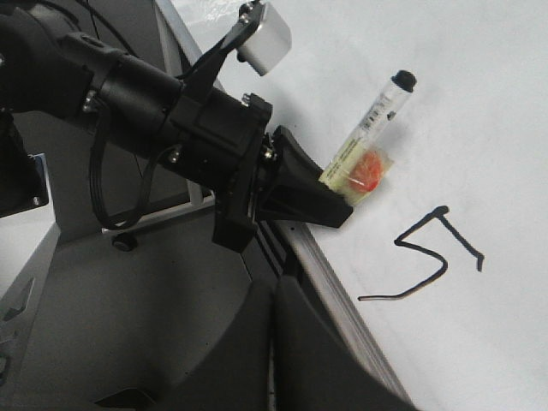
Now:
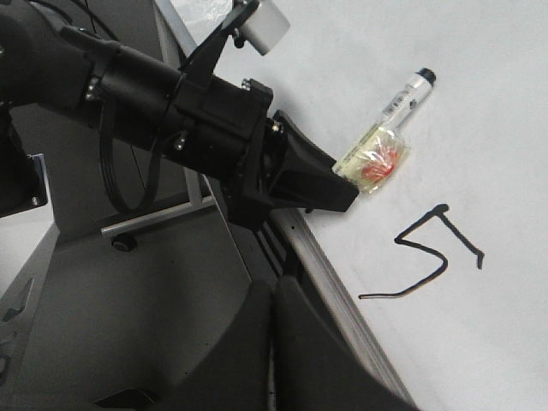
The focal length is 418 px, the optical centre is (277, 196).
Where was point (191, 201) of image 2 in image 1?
[191, 201]
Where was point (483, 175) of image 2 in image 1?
[483, 177]
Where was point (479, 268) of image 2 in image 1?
[479, 270]
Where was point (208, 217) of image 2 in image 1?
[208, 217]
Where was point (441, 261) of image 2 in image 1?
[441, 263]
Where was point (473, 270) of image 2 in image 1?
[473, 272]
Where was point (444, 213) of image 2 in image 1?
[444, 215]
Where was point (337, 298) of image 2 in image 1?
[337, 299]
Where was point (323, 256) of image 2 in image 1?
[323, 257]
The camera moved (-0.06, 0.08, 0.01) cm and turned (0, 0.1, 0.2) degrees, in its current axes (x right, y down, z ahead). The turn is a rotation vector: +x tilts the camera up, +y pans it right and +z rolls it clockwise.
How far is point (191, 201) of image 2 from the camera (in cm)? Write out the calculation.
Match in image 1: (191, 201)
Lens distortion: small
With the camera's turn undone = (191, 201) rotated by (0, -0.1, -0.2) degrees = (190, 201)
Disparity in x = 190 - 191 = -1 px, too small to triangulate
Estimated depth ~ 133.9 cm
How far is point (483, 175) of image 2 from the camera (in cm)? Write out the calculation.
Match in image 1: (483, 177)
Lens distortion: small
With the camera's turn undone = (483, 177) rotated by (0, -0.1, -0.2) degrees = (482, 176)
Disparity in x = 482 - 483 = -1 px, too small to triangulate
Estimated depth ~ 25.9 cm
